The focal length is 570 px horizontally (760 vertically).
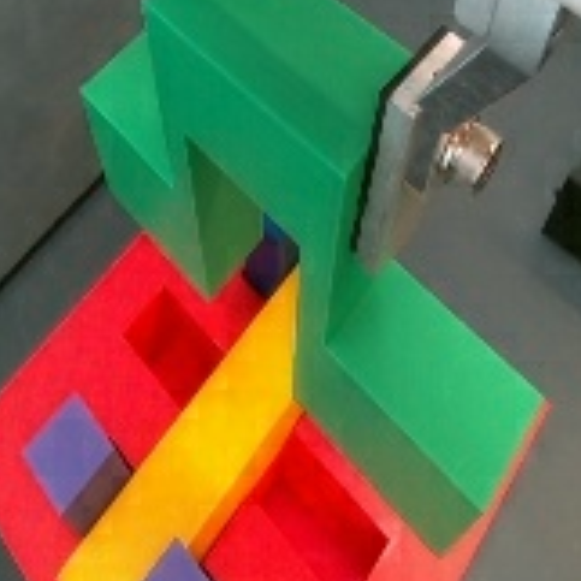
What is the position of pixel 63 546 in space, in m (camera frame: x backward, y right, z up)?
(-0.280, -0.114, -0.096)

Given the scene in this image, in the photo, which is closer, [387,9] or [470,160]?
[470,160]

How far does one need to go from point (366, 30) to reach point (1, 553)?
1.051 ft

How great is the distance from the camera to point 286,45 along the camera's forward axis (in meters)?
0.130

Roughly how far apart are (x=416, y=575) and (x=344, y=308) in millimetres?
157

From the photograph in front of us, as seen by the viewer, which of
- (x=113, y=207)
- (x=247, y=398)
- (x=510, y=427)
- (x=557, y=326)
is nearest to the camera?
(x=510, y=427)

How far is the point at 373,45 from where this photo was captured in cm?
13.0

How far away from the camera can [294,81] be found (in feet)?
0.411

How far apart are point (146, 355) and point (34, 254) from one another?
4.99 inches

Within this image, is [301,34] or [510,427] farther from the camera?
[510,427]

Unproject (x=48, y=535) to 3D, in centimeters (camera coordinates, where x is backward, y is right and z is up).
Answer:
(-28.2, -12.3, -9.3)

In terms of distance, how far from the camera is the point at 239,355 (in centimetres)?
29.1

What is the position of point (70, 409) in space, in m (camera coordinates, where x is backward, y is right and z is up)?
(-0.251, -0.100, -0.040)

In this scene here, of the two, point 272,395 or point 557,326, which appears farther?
point 557,326

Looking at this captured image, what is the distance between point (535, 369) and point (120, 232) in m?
0.297

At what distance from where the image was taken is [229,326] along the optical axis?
327 mm

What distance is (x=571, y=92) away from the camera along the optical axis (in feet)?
1.537

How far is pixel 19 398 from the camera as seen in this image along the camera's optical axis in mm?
310

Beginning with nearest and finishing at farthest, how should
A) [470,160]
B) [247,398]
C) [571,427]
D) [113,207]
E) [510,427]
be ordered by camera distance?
1. [470,160]
2. [510,427]
3. [247,398]
4. [571,427]
5. [113,207]

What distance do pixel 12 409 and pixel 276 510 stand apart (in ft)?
0.512

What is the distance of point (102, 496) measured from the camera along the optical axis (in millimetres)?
260

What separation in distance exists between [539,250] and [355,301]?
11.43 inches

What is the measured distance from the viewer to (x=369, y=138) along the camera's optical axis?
0.119 m
